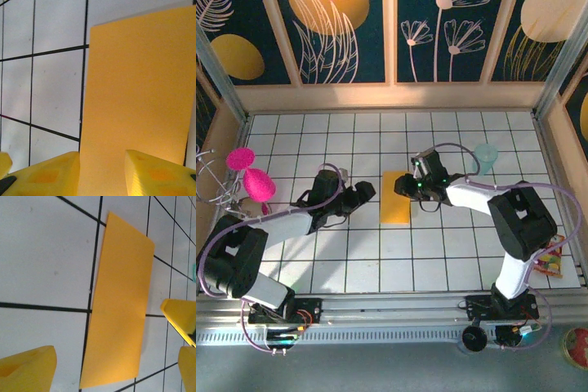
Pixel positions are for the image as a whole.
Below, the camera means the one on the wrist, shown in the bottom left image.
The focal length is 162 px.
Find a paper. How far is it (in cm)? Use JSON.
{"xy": [119, 310], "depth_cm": 20.7}
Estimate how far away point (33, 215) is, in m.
0.127
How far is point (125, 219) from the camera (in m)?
0.213
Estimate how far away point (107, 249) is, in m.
0.189
